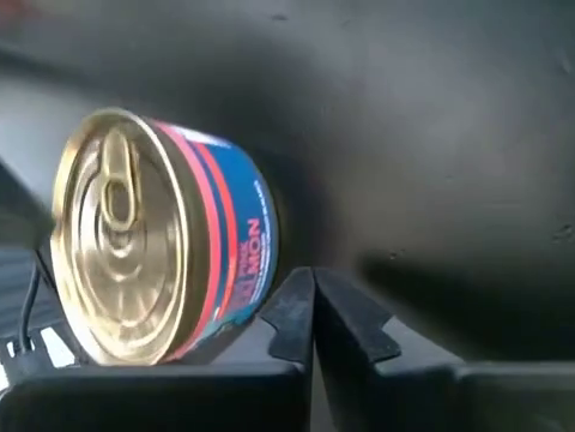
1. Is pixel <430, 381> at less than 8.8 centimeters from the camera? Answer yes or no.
Yes.
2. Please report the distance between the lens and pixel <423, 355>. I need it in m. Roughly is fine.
0.06 meters.
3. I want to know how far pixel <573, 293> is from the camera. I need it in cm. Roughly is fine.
9 centimeters.
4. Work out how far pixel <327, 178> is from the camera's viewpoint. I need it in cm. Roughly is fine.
13 centimeters.
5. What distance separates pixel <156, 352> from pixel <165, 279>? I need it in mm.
22 millimeters.
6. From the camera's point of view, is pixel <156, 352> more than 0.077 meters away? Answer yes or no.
Yes.
